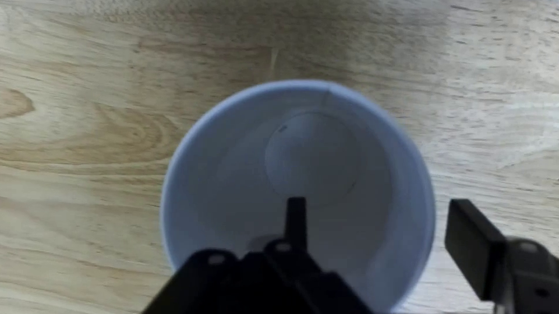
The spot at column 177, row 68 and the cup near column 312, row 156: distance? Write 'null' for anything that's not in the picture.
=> 10.0 centimeters
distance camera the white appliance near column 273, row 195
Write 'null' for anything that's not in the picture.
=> null
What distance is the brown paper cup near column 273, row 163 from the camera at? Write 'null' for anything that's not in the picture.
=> null
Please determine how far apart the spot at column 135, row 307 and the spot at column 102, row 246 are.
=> 4.8 centimeters
